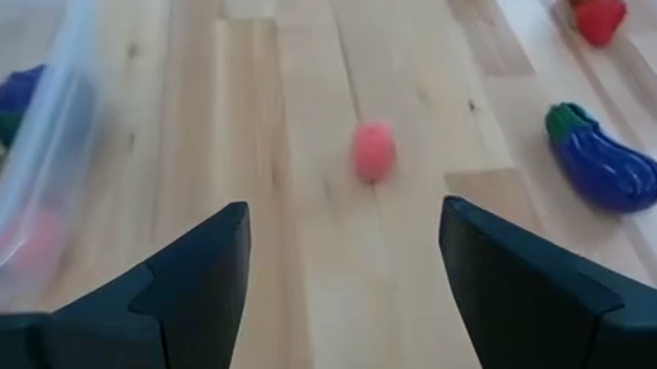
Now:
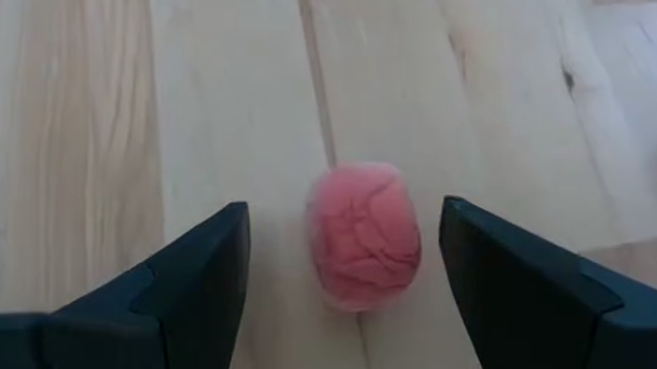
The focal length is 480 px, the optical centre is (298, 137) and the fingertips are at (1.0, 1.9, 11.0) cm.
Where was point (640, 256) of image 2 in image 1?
[499, 174]
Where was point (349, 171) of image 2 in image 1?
[368, 126]
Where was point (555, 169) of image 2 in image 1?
[463, 140]
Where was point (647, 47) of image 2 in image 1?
[511, 95]
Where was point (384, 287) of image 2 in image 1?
[381, 161]
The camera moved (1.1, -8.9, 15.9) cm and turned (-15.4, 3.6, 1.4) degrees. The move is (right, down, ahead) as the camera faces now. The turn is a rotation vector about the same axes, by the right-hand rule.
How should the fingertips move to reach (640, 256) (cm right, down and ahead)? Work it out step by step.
In image 1: (499, 174)
Lens distortion: small
Without the rotation = (499, 174) rotated by (15.4, -3.6, -1.4) degrees = (467, 40)
Parallax in y = 40 - 256 = -216 px
Pixels from centre = 40 - 137 = -97 px
Depth = (focal length × move down - pixels from centre × move ahead) / parallax = (480 × (-8.9) - (-97) × 15.9) / (-216) = (-4272 - (-1542.3)) / (-216) = -2729.7 / (-216) = 12.6 cm
Right of the camera = (x - centre x) × depth / focal length = (640 - 298) × 12.6 / 480 = 9.0 cm
Down from the camera = (y - centre y) × depth / focal length = (256 - 137) × 12.6 / 480 = 3.1 cm
Offset = (right, down, depth) - fingertips = (9.0, 3.1, 12.6) - (1.0, 1.9, 11.0) = (8.0, 1.2, 1.6) cm
Would closing now pinch that exact spot? no
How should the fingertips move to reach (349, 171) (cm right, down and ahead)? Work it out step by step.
In image 1: (368, 126)
Lens distortion: small
Without the rotation = (368, 126) rotated by (15.4, -3.6, -1.4) degrees = (338, -8)
Parallax in y = -8 - 171 = -179 px
Pixels from centre = -8 - 137 = -145 px
Depth = (focal length × move down - pixels from centre × move ahead) / parallax = (480 × (-8.9) - (-145) × 15.9) / (-179) = (-4272 - (-2305.5)) / (-179) = -1966.5 / (-179) = 11.0 cm
Right of the camera = (x - centre x) × depth / focal length = (349 - 298) × 11.0 / 480 = 1.2 cm
Down from the camera = (y - centre y) × depth / focal length = (171 - 137) × 11.0 / 480 = 0.8 cm
Offset = (right, down, depth) - fingertips = (1.2, 0.8, 11.0) - (1.0, 1.9, 11.0) = (0.2, -1.1, 0.0) cm
Would closing now pinch that exact spot? maybe
